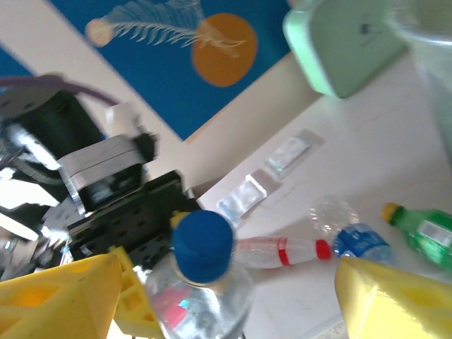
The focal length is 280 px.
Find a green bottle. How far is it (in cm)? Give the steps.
Position in the image: (426, 229)
Edges: (412, 248), (431, 209)
Span in pixels = sqrt((431 - 412)^2 + (248 - 209)^2) = 43 px
Physical span ≈ 5.4 cm
Depth = focal length * physical span / span in pixels = 280 * 5.4 / 43 = 35.2 cm
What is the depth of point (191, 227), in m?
0.12
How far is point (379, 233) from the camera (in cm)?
41.3
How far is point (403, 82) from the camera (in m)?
0.58
